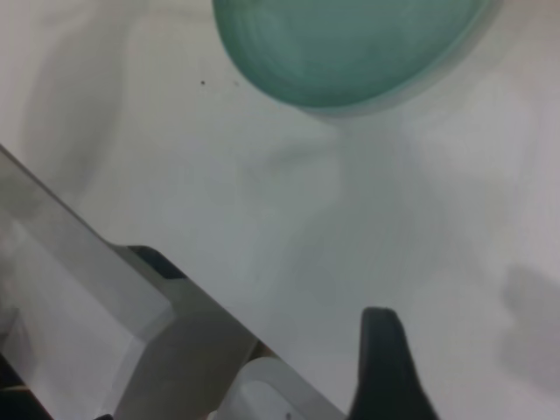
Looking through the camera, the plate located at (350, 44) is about 33.8 centimetres away.
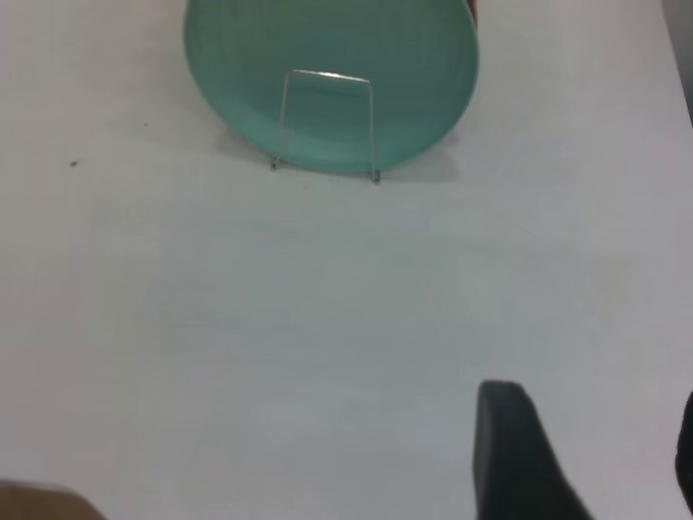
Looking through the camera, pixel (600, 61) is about 62.3 centimetres away.
